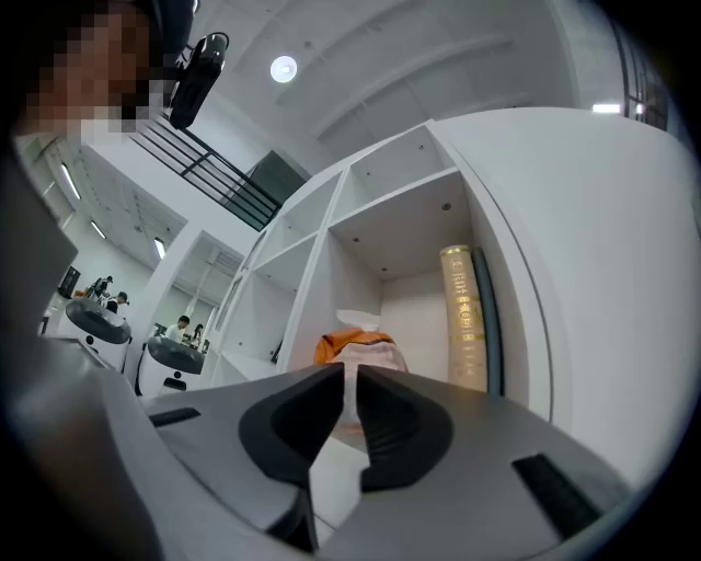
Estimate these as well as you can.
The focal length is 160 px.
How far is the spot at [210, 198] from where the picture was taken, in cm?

Depth: 165.8 centimeters.

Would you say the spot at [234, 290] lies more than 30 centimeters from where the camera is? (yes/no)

yes

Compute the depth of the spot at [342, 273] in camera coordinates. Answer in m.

Roughly 0.337 meters.

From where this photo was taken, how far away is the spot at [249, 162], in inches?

The spot at [249, 162] sits about 90.4 inches away.

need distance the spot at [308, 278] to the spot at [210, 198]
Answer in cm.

Roughly 248.7 centimeters.

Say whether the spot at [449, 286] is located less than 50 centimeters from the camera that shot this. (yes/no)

yes

